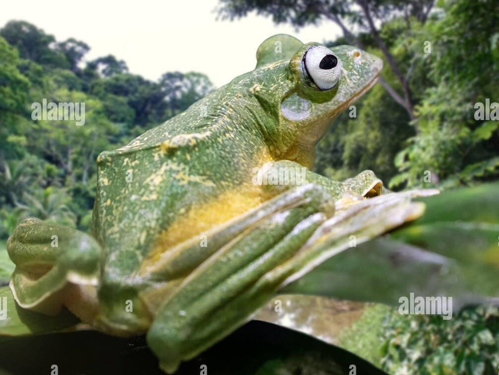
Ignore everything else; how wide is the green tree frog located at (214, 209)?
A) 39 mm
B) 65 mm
A
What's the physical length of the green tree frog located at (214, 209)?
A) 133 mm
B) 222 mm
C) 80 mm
C
